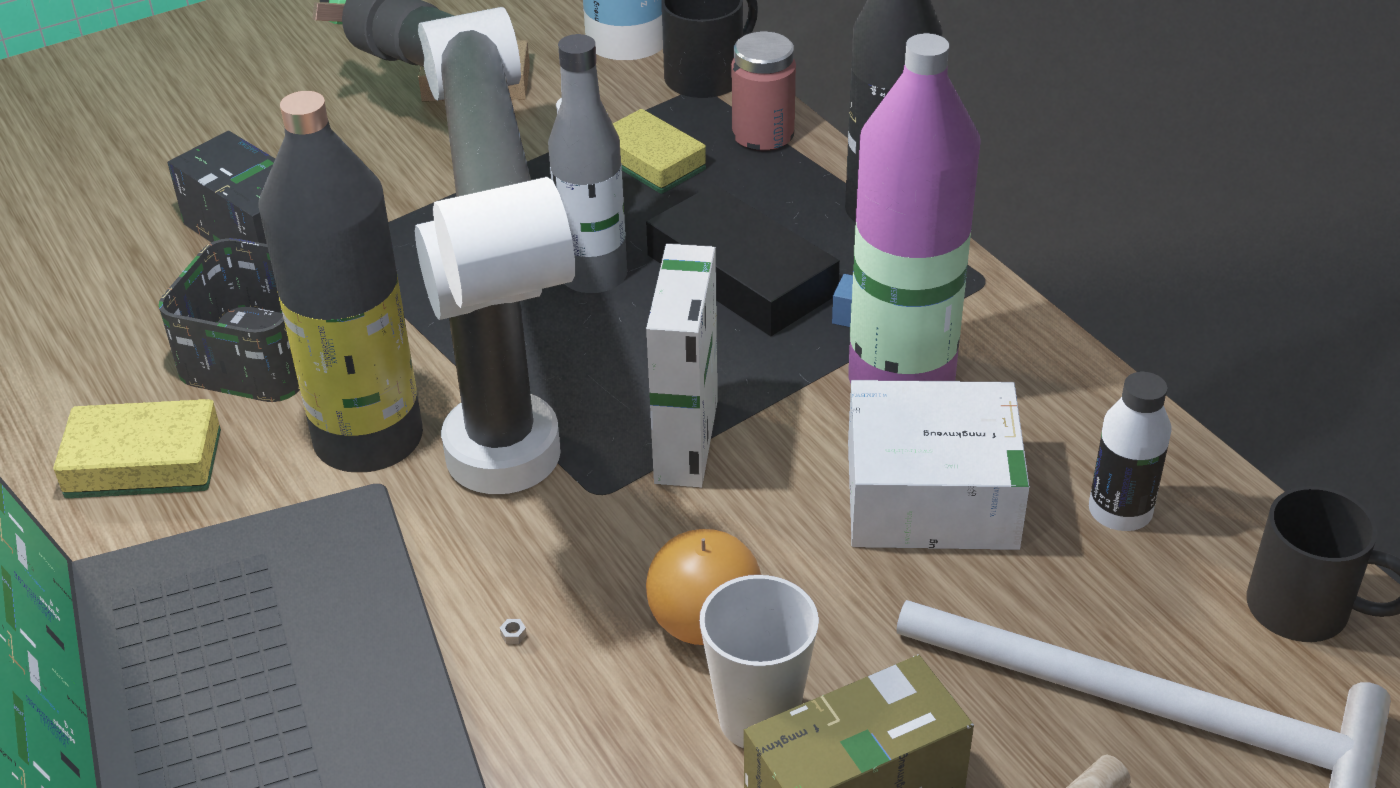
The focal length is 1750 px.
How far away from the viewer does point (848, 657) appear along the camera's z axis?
4.028ft

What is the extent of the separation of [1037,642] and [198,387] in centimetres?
71.5

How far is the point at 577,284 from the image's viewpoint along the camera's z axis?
1533mm

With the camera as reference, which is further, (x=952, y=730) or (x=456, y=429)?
(x=456, y=429)

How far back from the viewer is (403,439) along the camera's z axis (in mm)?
1374

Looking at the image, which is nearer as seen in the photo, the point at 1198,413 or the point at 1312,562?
the point at 1312,562

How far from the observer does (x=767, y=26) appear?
320.1 cm

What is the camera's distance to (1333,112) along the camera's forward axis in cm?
295.7

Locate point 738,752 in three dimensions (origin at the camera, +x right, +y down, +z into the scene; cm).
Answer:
(2.6, 23.9, 116.9)

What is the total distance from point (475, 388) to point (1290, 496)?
1.933 ft

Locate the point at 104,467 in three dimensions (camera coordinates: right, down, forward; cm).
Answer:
(-45.4, 5.6, 133.8)

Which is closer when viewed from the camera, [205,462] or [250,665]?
[250,665]

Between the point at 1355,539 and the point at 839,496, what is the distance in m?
0.372

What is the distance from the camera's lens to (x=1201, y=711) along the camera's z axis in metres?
1.160

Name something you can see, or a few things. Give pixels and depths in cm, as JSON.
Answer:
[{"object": "nut", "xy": [513, 626], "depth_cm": 124.9}]

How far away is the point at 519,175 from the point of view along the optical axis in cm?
118.4

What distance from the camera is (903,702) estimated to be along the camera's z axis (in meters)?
1.103

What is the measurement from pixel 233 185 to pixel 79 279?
6.50 inches
